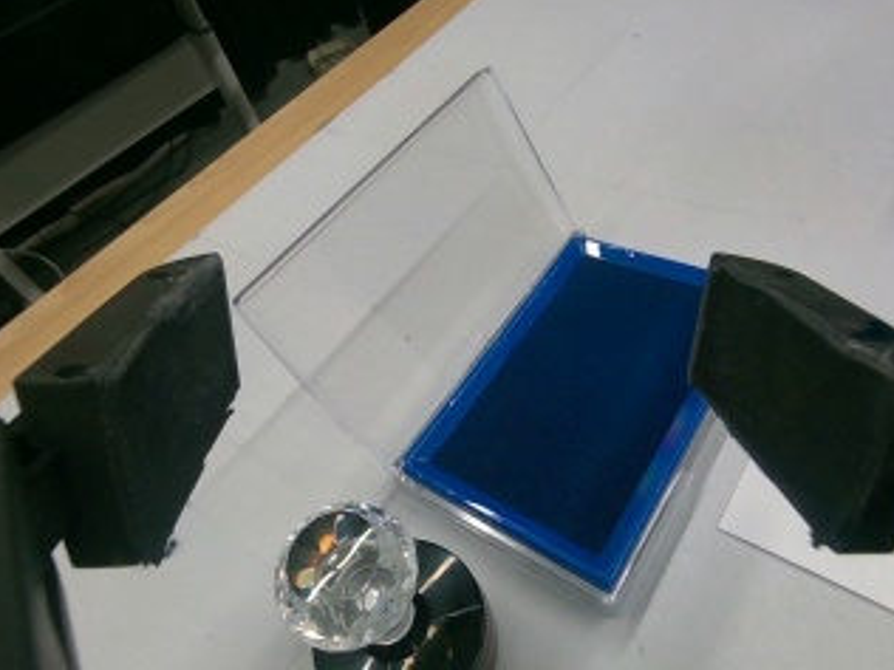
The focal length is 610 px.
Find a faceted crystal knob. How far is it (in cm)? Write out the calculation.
Pixel: (346, 561)
Edges: (275, 578), (414, 578)
Span in pixels = 414 - 275 = 139 px
Real span ≈ 3.3 cm
Distance from the camera = focal length × real span / span in pixels = 610 × 3.3 / 139 = 14.5 cm
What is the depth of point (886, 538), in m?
0.074
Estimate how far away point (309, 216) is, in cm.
36.8
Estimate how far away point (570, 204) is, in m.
0.315
